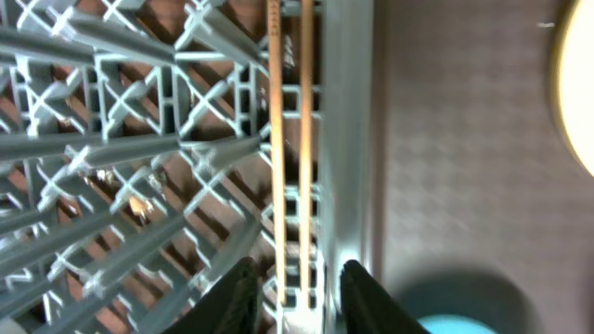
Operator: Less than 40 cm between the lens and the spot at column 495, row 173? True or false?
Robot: True.
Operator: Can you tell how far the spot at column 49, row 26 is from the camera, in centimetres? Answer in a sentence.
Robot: The spot at column 49, row 26 has a depth from the camera of 18.3 cm.
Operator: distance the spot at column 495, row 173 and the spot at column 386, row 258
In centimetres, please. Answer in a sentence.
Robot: A string stretched from the spot at column 495, row 173 to the spot at column 386, row 258 would measure 8.9 cm.
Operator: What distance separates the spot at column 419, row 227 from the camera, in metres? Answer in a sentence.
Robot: The camera sees the spot at column 419, row 227 at a depth of 0.201 m.
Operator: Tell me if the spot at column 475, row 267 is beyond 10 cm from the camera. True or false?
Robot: True.
